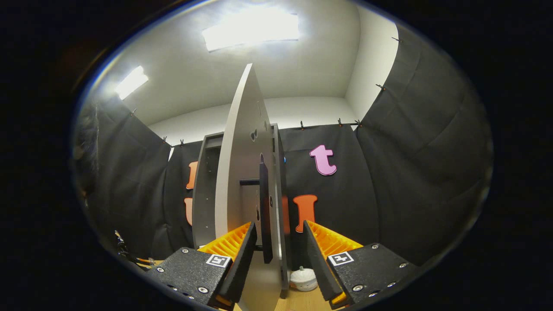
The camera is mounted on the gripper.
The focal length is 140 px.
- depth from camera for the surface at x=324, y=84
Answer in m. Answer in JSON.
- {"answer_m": 2.020}
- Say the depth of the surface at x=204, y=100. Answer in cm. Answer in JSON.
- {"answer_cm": 211.1}
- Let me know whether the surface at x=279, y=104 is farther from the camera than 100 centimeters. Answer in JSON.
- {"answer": true}
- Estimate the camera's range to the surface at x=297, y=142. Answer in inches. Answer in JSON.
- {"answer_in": 47.1}
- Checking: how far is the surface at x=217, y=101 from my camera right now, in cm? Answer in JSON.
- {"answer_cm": 217.5}
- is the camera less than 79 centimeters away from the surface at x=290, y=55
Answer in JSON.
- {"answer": false}
